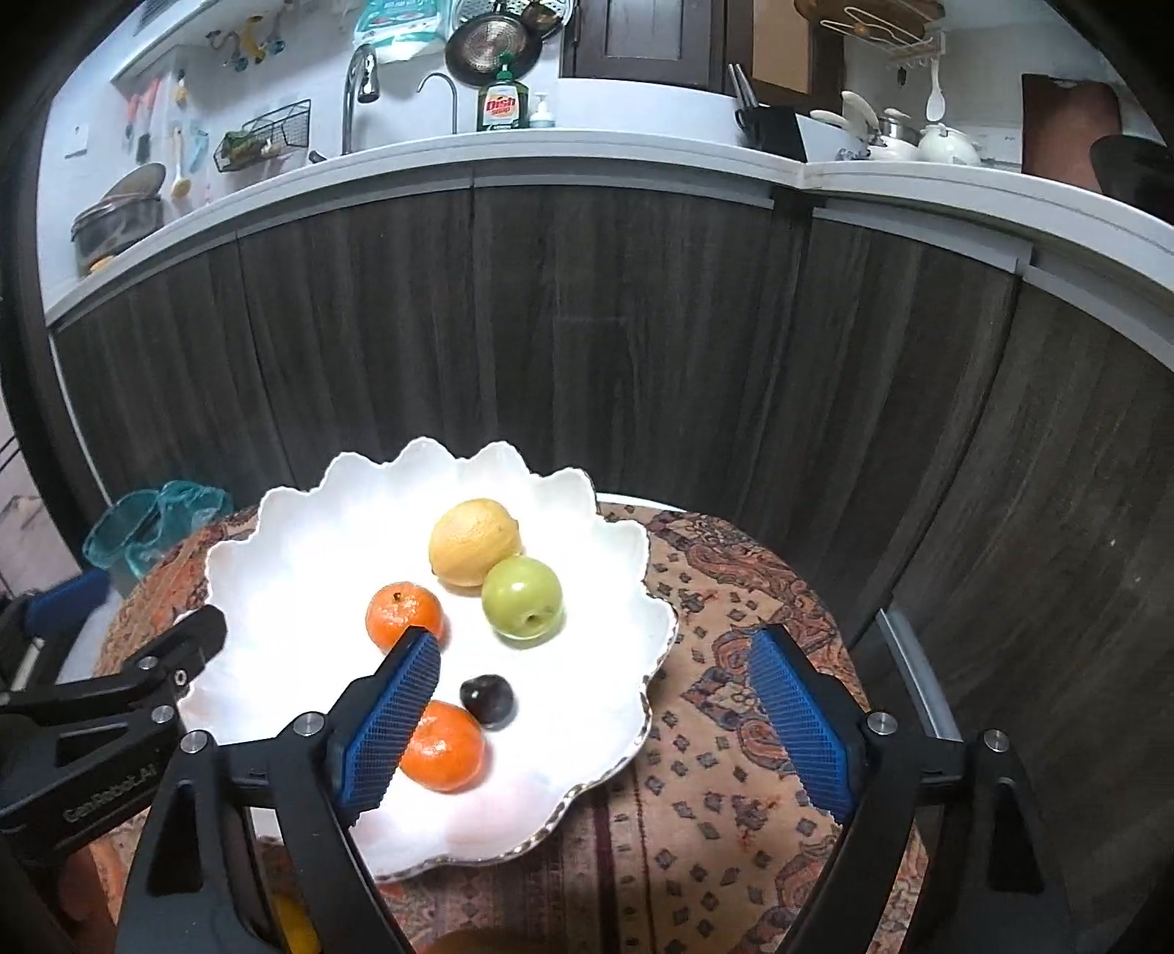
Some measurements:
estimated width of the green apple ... 5 centimetres
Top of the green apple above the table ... 5 centimetres
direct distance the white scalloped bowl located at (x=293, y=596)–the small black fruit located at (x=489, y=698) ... 16 centimetres
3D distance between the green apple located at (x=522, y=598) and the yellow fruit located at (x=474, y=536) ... 5 centimetres
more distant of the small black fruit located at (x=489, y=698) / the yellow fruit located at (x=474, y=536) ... the yellow fruit
